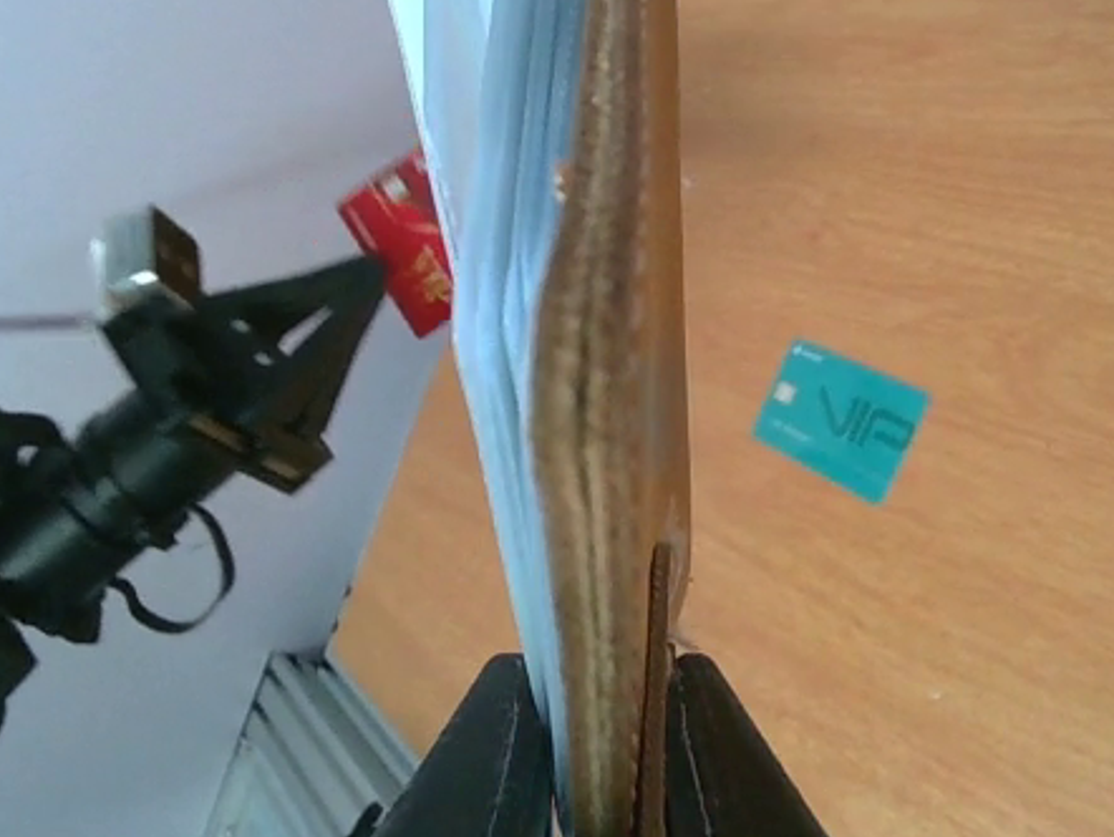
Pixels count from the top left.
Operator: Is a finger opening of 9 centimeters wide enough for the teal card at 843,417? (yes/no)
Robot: yes
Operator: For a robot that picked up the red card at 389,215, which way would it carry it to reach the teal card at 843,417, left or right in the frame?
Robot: right
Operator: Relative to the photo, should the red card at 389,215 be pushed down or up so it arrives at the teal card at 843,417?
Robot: down
